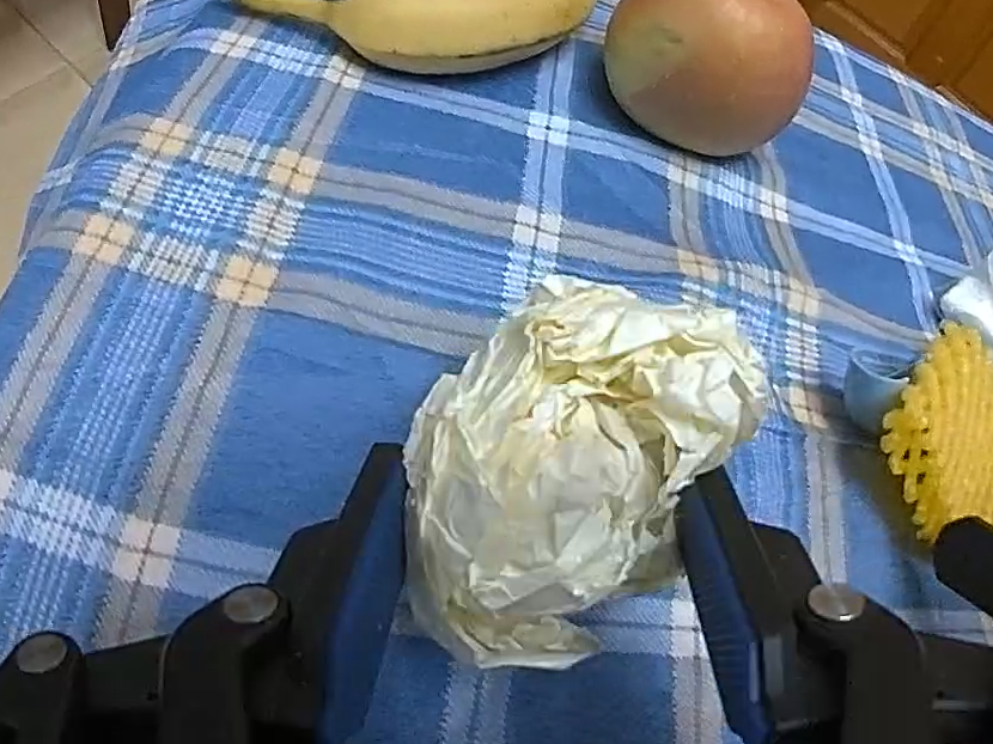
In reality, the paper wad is 42 millimeters wide.
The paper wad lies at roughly 95 millimeters from the camera.
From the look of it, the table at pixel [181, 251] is 158 millimeters from the camera.
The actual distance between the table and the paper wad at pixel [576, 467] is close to 115 millimeters.
